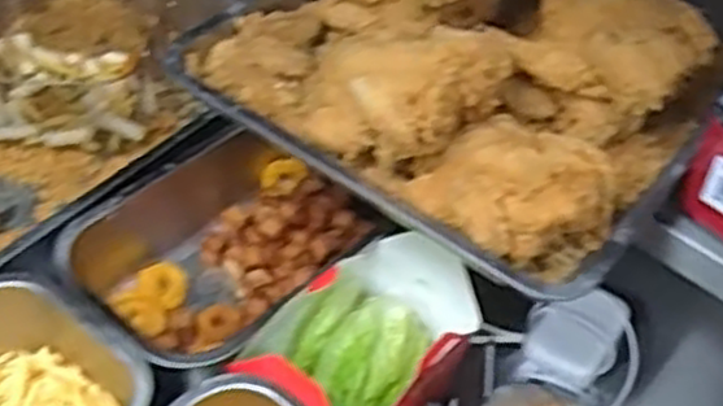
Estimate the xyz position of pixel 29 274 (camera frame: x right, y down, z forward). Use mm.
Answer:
(-294, 63, 870)

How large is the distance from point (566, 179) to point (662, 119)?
0.22 meters

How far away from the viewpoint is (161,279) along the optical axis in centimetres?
96.8

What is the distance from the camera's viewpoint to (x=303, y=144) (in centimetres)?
71.8

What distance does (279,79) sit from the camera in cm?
77.2

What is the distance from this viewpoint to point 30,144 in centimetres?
108.3

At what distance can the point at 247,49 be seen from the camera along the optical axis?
791 mm

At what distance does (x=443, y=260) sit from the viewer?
86.7cm

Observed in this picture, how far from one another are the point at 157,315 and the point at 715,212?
0.53 metres

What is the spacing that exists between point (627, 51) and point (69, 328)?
0.55 meters

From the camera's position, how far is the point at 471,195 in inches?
25.36

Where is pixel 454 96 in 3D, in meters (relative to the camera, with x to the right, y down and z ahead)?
(0.067, -0.075, 0.654)

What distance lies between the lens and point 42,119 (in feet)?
3.65

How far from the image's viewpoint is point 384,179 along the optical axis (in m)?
0.72

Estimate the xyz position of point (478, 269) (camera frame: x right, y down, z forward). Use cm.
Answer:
(8.1, 4.5, 63.7)

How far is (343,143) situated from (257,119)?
7.4 cm
